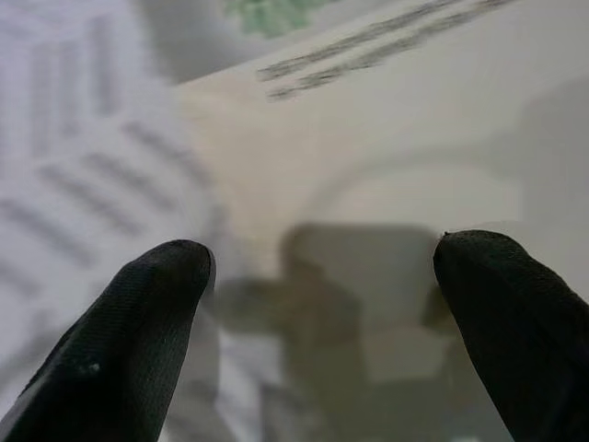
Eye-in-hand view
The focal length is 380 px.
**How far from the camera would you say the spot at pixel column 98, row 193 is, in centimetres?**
11.1 centimetres or so.

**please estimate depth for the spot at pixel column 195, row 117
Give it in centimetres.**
Maybe 11.1 centimetres.

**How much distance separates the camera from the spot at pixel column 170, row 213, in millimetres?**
I'd estimate 109 millimetres.

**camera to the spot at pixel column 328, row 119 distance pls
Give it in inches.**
4.3 inches or so.

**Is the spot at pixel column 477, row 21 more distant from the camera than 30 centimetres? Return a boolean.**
false

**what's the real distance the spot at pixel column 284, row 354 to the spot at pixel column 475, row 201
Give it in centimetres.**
6.8 centimetres or so.

